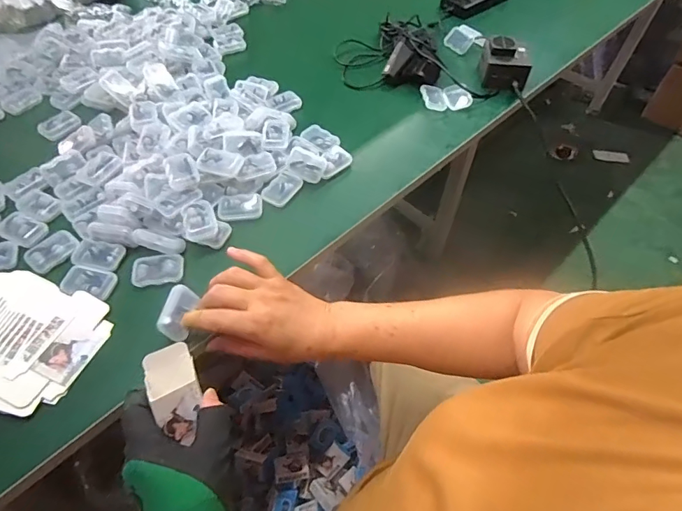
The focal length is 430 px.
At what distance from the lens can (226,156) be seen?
0.554 m

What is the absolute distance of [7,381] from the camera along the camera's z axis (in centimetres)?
40.1

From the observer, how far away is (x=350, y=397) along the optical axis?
28.50 inches

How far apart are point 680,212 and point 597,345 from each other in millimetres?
1631

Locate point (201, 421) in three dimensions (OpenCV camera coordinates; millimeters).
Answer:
(-126, 150, 384)

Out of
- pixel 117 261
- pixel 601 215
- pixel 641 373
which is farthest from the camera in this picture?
pixel 601 215

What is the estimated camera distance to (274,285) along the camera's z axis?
17.89 inches

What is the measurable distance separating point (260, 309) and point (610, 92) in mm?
1967

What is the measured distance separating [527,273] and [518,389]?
124.9cm

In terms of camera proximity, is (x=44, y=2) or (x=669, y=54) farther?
(x=669, y=54)

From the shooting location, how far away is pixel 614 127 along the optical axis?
5.709 feet

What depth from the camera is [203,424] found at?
1.254ft

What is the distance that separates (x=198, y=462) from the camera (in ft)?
1.153

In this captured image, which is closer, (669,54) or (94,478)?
(94,478)

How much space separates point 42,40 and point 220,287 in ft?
2.085

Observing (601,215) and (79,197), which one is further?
(601,215)

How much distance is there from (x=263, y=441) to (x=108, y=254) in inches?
19.00

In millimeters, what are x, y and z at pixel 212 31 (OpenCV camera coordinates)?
(-240, -420, 798)

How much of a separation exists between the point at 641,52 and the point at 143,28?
1.941 metres

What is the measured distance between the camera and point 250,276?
1.488 feet

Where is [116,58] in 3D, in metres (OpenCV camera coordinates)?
(-0.367, -0.321, 0.694)

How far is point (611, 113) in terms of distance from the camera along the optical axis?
1.776 meters

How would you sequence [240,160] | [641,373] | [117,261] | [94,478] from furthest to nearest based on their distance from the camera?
[94,478] > [240,160] > [117,261] > [641,373]
